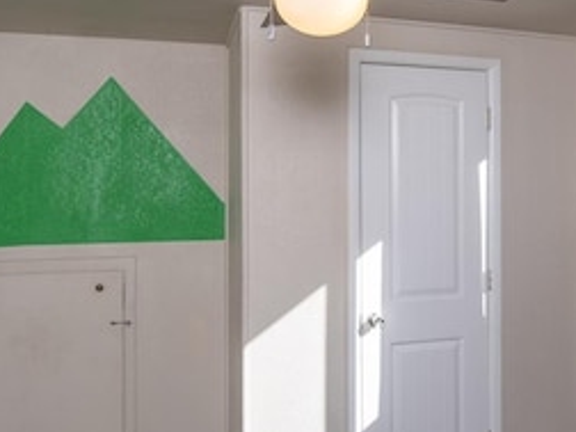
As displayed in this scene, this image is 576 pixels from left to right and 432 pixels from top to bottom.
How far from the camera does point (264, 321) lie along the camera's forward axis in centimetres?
286

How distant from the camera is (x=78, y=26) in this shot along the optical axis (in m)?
3.22

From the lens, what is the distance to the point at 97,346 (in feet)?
11.6

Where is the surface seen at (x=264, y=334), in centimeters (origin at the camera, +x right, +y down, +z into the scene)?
(-8, 50, 286)

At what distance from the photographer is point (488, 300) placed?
3.05 m

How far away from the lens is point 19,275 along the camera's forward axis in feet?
11.5

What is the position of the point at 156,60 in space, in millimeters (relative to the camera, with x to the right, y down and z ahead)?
(-652, -811, 3530)

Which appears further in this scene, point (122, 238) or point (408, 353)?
point (122, 238)

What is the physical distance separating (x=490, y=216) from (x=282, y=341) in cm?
113

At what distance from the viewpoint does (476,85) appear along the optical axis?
302 centimetres

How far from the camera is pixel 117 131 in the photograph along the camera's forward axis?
353cm

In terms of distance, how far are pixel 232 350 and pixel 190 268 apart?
1.73 ft

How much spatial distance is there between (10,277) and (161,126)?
1.02m

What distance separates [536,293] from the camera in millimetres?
3100

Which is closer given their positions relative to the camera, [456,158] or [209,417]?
[456,158]

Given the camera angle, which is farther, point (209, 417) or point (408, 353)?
point (209, 417)

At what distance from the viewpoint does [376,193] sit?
2.96 meters

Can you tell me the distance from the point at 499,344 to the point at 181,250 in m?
1.70

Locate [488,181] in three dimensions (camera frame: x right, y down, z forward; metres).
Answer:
(0.97, -0.17, 3.04)

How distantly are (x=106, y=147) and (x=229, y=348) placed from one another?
1.20 m

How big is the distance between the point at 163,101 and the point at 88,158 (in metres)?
0.47
